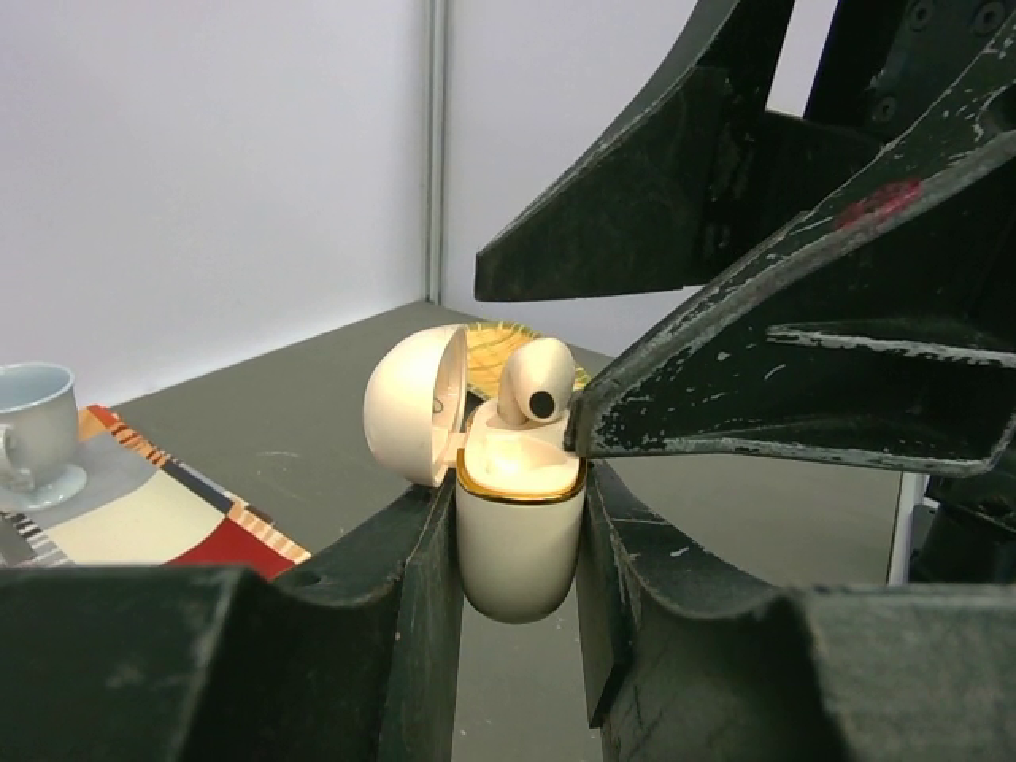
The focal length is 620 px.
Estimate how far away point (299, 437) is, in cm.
61.3
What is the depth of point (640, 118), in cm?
14.2
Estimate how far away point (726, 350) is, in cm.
10.2
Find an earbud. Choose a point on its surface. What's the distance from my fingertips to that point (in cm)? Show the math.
Where the fingertips would meet: at (520, 462), depth ≈ 14.9 cm
Earbud: at (537, 377), depth ≈ 12.3 cm
Ahead = object depth − fingertip depth = 12.3 − 14.9 = -2.6 cm
Right of the fingertips ≈ 0.3 cm
Down from the fingertips ≈ -2.0 cm
Straight-line distance = √(ahead² + right² + down²) = √((-2.6)² + 0.3² + (-2.0)²) = 3.3 cm
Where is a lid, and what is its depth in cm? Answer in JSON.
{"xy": [415, 400], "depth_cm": 10.9}
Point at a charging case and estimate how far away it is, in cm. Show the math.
Position in the image: (519, 488)
Edges: (406, 338), (569, 586)
Span in pixels = √((569 − 406)² + (586 − 338)²) = 297 px
True span ≈ 5.6 cm
Depth = focal length × true span / span in pixels = 620 × 5.6 / 297 = 11.7 cm
